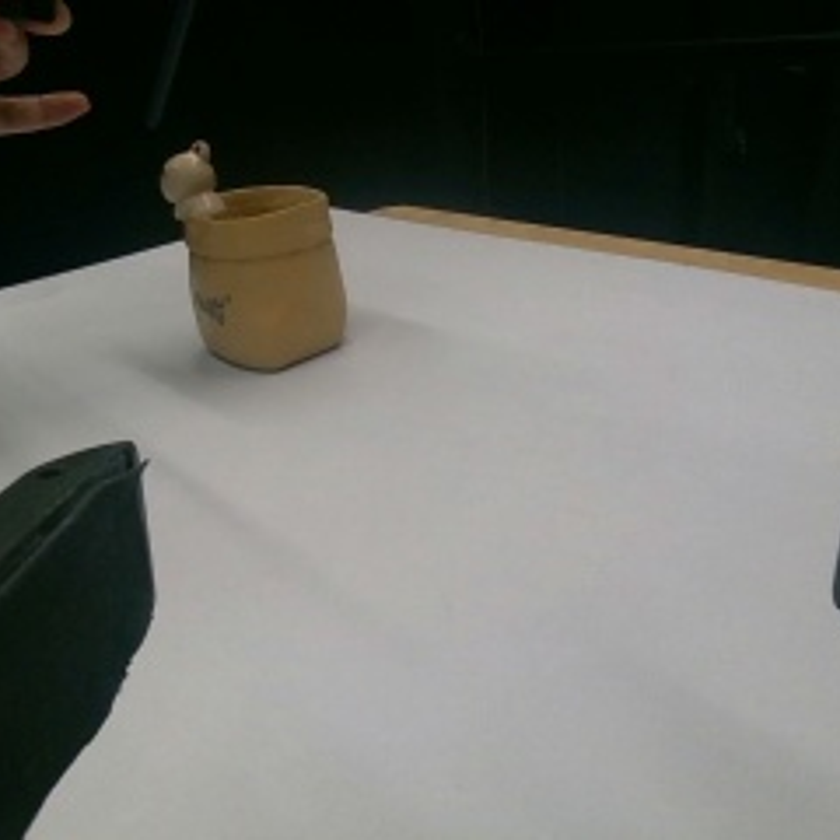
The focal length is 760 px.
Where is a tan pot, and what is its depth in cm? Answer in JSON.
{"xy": [264, 260], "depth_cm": 35.7}
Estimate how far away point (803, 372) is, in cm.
33.0
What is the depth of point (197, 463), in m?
0.306
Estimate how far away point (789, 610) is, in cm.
20.6
